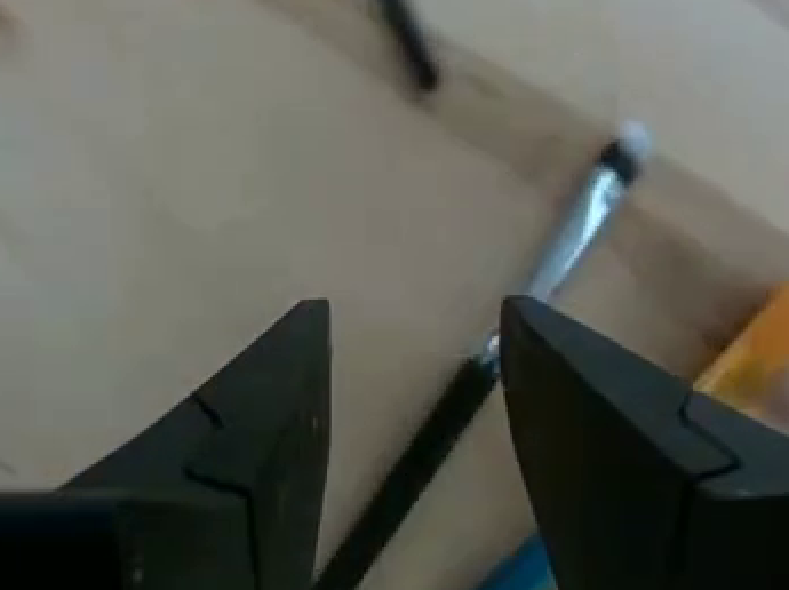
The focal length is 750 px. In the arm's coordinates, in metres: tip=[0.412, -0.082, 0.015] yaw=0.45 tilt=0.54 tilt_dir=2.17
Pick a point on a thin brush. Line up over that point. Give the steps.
Thin brush: pixel (460, 403)
Going straight down, the gripper lands at: (433, 344)
Offset right in the picture ≈ 0.004 m
Offset up in the picture ≈ -0.010 m
Picture right, in the arm's axes = (cos(yaw), sin(yaw)) = (cos(0.45), sin(0.45)) = (0.900, 0.435)
Picture up, in the arm's axes = (-sin(yaw), cos(yaw)) = (-0.435, 0.900)
Move = offset right × picture right + offset up × picture up = 0.004 × (0.900, 0.435) + (-0.010) × (-0.435, 0.900) = (0.008, -0.007) m
Goal = tip + move = (0.412, -0.082) + (0.008, -0.007) = (0.420, -0.089) m
Length of the move = √(0.008² + (-0.007)²) = 0.011 m
Already lined up (within 0.02 m)? 0.011 < 0.02, so yes
